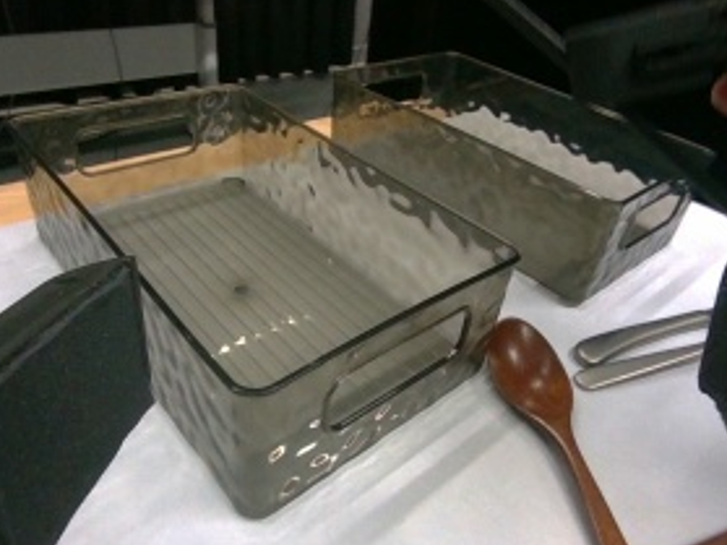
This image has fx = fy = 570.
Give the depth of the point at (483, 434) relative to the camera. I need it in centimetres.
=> 27.4
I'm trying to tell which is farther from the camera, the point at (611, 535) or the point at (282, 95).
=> point at (282, 95)
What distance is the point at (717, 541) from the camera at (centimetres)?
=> 23.5
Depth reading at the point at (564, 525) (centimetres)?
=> 24.0
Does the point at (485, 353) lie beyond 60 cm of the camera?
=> No
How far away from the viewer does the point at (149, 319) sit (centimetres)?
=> 23.3
